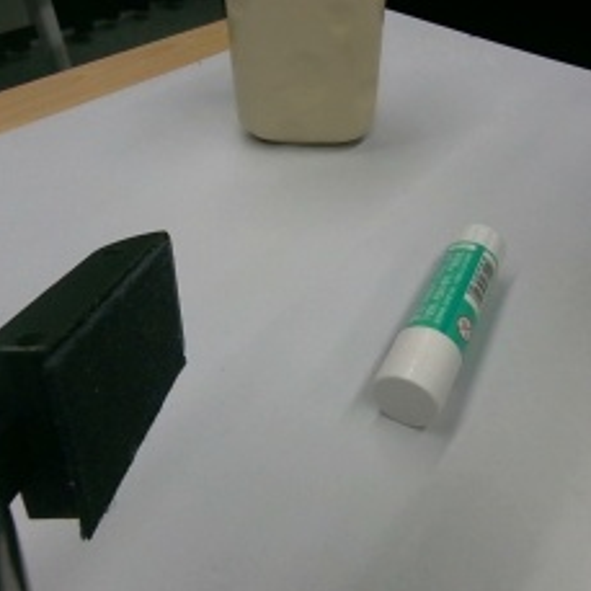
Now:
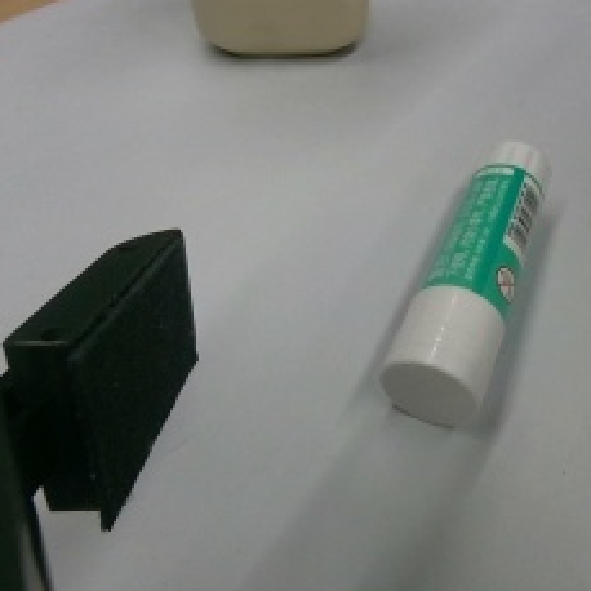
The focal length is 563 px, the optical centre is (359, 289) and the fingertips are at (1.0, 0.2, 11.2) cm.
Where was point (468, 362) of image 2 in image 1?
[435, 381]
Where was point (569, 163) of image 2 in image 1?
[523, 241]
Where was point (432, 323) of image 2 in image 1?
[410, 351]
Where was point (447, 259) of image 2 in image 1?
[423, 308]
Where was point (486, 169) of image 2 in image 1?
[456, 244]
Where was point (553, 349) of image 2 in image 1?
[500, 378]
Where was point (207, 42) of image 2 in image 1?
[245, 130]
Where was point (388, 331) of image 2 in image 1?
[379, 358]
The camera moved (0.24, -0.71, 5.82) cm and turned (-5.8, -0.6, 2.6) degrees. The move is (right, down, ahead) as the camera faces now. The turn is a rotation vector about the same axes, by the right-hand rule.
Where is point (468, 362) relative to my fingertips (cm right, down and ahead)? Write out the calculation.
In image 1: (435, 381)
Lens distortion: small
Corrected for the turn = (435, 381) rotated by (5.8, 0.6, -2.6) degrees = (443, 320)
Shift in y = 320 - 362 = -42 px
Pixels from centre = 320 - 289 = 31 px
Depth = (focal length * move down - pixels from centre * move ahead) / shift = (563 * (-0.71) - 31 * 5.82) / (-42) = (-399.73 - 180.42) / (-42) = -580.15 / (-42) = 13.8 cm
Right of the camera = (x - centre x) * depth / focal length = (468 - 359) * 13.8 / 563 = 2.7 cm
Down from the camera = (y - centre y) * depth / focal length = (362 - 289) * 13.8 / 563 = 1.8 cm
From the fingertips = (right, down, depth) - fingertips = (2.7, 1.8, 13.8) - (1.0, 0.2, 11.2) = (1.7, 1.6, 2.6) cm
If I closed now, would that point be between the fingertips? no
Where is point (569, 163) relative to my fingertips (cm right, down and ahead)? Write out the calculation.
In image 1: (523, 241)
Lens distortion: small
Corrected for the turn = (523, 241) rotated by (5.8, 0.6, -2.6) degrees = (528, 175)
Shift in x = 528 - 569 = -41 px
Pixels from centre = 528 - 359 = 169 px
Depth = (focal length * move right - pixels from centre * move ahead) / shift = (563 * 0.24 - 169 * 5.82) / (-41) = (135.12 - 983.58) / (-41) = -848.46 / (-41) = 20.7 cm
Right of the camera = (x - centre x) * depth / focal length = (569 - 359) * 20.7 / 563 = 7.7 cm
Down from the camera = (y - centre y) * depth / focal length = (163 - 289) * 20.7 / 563 = -4.6 cm
From the fingertips = (right, down, depth) - fingertips = (7.7, -4.6, 20.7) - (1.0, 0.2, 11.2) = (6.7, -4.8, 9.5) cm
If I closed now, would that point be between the fingertips? no
